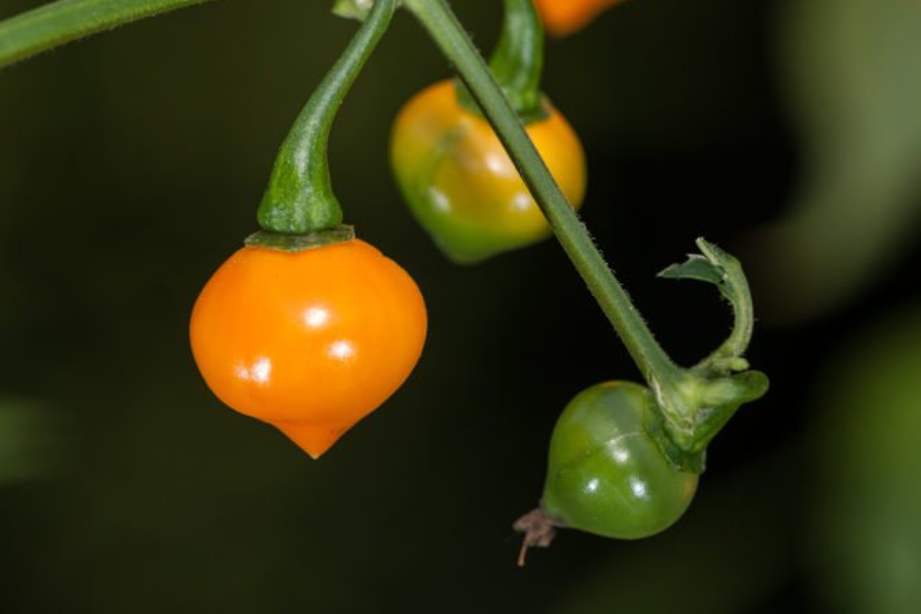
| d(the pepper stem at x=311, y=126, the ripe orange chili pepper at x=309, y=336) | 14 millimetres |
| the ripe orange chili pepper at x=309, y=336 z-depth | 125 millimetres |
| the pepper stem at x=311, y=126 camera range | 127 millimetres |
